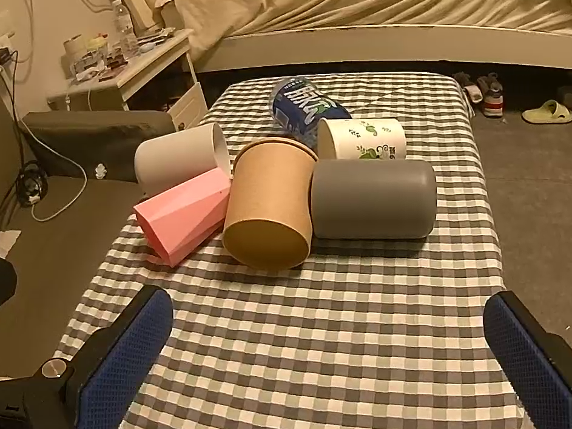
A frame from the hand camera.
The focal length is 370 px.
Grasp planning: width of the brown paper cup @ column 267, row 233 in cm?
6.6
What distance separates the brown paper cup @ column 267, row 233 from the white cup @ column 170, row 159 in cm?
17.0
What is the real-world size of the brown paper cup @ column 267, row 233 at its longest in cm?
11.6
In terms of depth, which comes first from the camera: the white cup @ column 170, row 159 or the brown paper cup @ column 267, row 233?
brown paper cup
